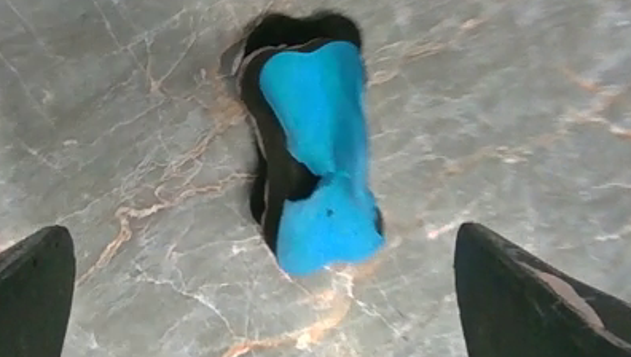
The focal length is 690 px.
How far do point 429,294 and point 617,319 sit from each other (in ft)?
0.563

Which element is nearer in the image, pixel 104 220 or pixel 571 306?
pixel 571 306

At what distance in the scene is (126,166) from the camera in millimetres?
210

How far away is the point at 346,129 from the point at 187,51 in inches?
2.10

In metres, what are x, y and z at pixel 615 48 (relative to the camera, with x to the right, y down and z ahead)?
(0.109, -0.047, 0.256)

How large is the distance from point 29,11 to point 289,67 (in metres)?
0.074

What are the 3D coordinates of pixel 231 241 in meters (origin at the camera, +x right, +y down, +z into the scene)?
(-0.028, 0.021, 0.231)

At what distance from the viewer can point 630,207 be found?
0.934 feet

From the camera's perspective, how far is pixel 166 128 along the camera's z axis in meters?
0.210

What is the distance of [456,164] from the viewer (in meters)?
0.250

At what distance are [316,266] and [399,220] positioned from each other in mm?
42

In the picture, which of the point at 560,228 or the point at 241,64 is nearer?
the point at 241,64

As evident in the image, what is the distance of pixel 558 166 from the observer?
10.44 inches

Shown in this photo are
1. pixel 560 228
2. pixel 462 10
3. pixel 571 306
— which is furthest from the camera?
pixel 560 228

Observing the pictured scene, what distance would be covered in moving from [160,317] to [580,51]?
17.5 centimetres

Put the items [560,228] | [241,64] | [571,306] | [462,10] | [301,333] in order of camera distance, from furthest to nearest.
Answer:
[560,228]
[301,333]
[462,10]
[241,64]
[571,306]

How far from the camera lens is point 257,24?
0.209m

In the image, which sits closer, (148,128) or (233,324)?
(148,128)

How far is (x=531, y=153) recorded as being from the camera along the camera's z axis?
25.9 cm

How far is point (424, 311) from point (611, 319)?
0.175m

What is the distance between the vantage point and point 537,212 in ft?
0.885

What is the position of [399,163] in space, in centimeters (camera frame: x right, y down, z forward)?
(2.8, -0.5, 24.2)

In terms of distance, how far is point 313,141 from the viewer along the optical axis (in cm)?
20.1
